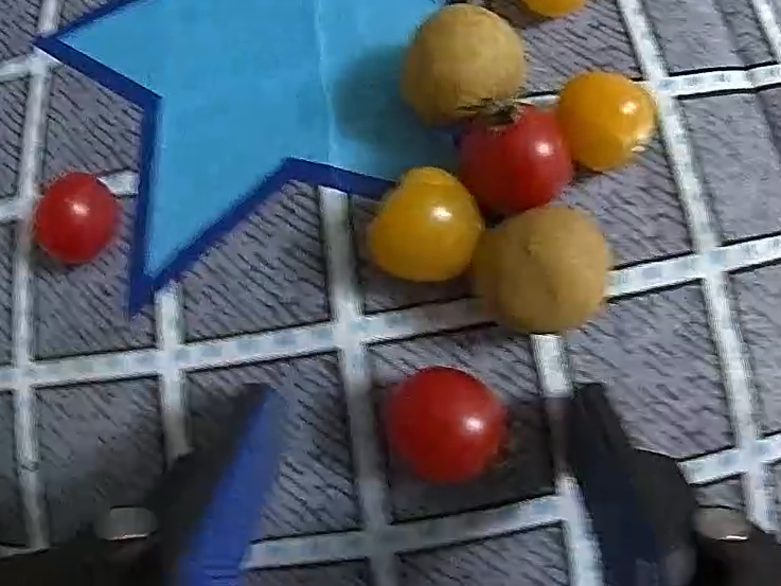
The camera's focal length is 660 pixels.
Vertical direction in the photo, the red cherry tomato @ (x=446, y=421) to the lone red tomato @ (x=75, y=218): up.
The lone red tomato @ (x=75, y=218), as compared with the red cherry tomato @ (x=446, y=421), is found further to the left in the image.
